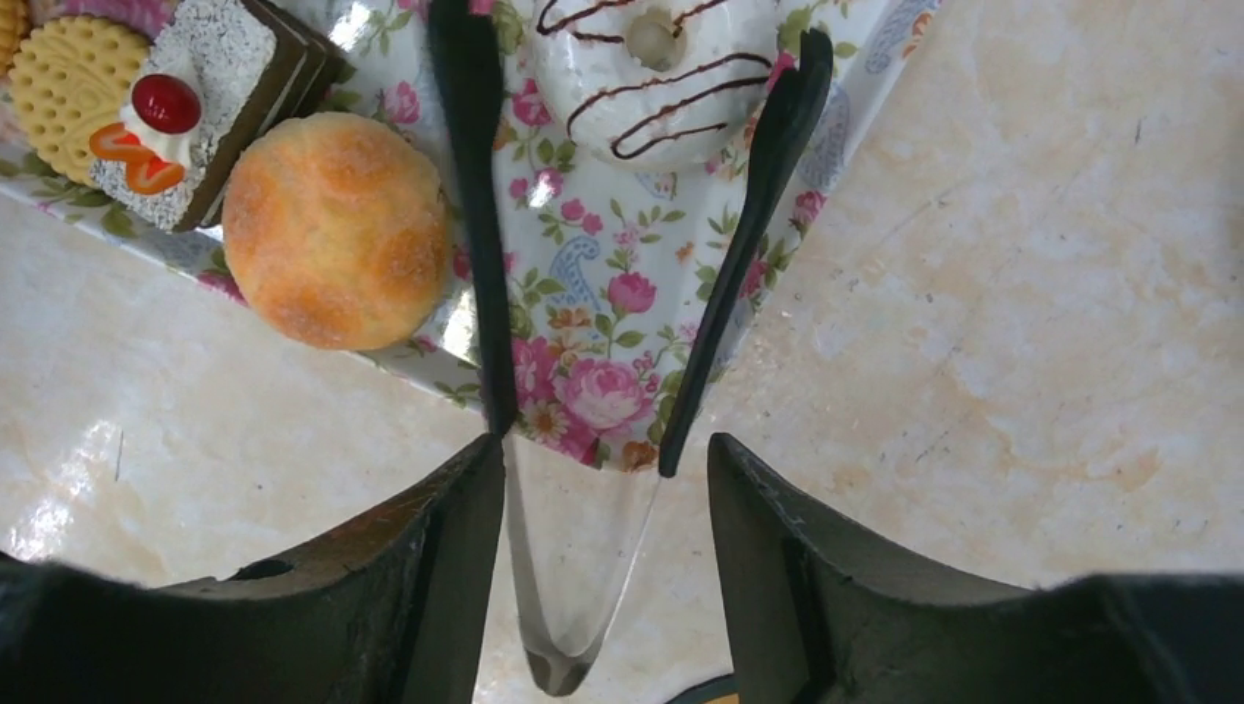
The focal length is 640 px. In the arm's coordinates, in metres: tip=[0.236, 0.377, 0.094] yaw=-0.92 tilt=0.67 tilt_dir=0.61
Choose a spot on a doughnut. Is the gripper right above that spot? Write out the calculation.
Doughnut: pixel (655, 66)
Where the gripper would land: (602, 373)
Gap right in the image ≈ 0.013 m
Gap up in the image ≈ 0.091 m
Image right, in the arm's axes = (cos(yaw), sin(yaw)) = (cos(-0.92), sin(-0.92)) = (0.606, -0.796)
Image up, in the arm's axes = (-sin(yaw), cos(yaw)) = (0.796, 0.606)
Move = gap right · image right + gap up · image up = 0.013 · (0.606, -0.796) + 0.091 · (0.796, 0.606) = (0.080, 0.045) m
Target = tip + move = (0.236, 0.377) + (0.080, 0.045) = (0.316, 0.422) m
Distance to move = √(0.080² + 0.045²) = 0.092 m
Lined up (within 0.02 m)? 0.092 ≥ 0.02, so no
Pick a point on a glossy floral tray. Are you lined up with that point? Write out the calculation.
Glossy floral tray: pixel (615, 233)
Where the gripper would land: (602, 373)
Gap right in the image ≈ 0.004 m
Gap up in the image ≈ 0.048 m
Image right, in the arm's axes = (cos(yaw), sin(yaw)) = (cos(-0.92), sin(-0.92)) = (0.606, -0.796)
Image up, in the arm's axes = (-sin(yaw), cos(yaw)) = (0.796, 0.606)
Move = gap right · image right + gap up · image up = 0.004 · (0.606, -0.796) + 0.048 · (0.796, 0.606) = (0.041, 0.026) m
Target = tip + move = (0.236, 0.377) + (0.041, 0.026) = (0.277, 0.403) m
Distance to move = √(0.041² + 0.026²) = 0.049 m
Lined up (within 0.02 m)? 0.049 ≥ 0.02, so no
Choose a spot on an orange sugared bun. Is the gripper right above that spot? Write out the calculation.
Orange sugared bun: pixel (335, 209)
Where the gripper would land: (602, 373)
Gap right in the image ≈ -0.072 m
Gap up in the image ≈ 0.055 m
Image right, in the arm's axes = (cos(yaw), sin(yaw)) = (cos(-0.92), sin(-0.92)) = (0.606, -0.796)
Image up, in the arm's axes = (-sin(yaw), cos(yaw)) = (0.796, 0.606)
Move = gap right · image right + gap up · image up = -0.072 · (0.606, -0.796) + 0.055 · (0.796, 0.606) = (0.000, 0.091) m
Target = tip + move = (0.236, 0.377) + (0.000, 0.091) = (0.236, 0.468) m
Distance to move = √(0.000² + 0.091²) = 0.091 m
Lined up (within 0.02 m)? 0.091 ≥ 0.02, so no
